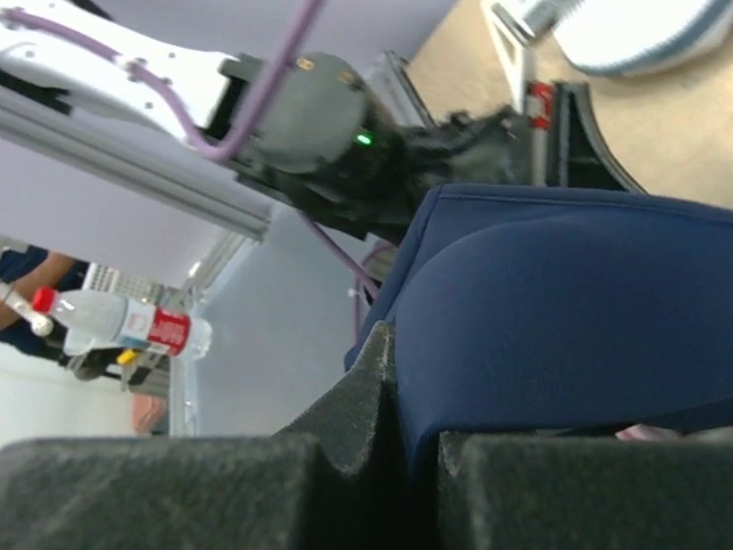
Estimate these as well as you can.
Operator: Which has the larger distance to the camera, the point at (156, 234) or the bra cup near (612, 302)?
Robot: The point at (156, 234)
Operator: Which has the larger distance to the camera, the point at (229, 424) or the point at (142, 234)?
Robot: The point at (142, 234)
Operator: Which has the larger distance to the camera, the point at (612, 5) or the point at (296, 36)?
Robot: The point at (612, 5)
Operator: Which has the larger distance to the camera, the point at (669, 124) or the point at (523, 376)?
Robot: The point at (669, 124)
